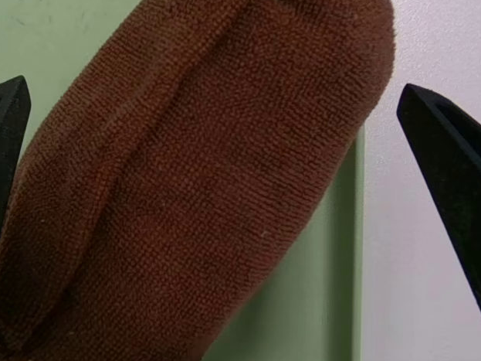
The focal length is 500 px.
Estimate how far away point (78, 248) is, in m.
0.110
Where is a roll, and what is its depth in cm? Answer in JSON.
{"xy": [187, 155], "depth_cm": 11.0}
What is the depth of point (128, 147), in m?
0.111
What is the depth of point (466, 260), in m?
0.094
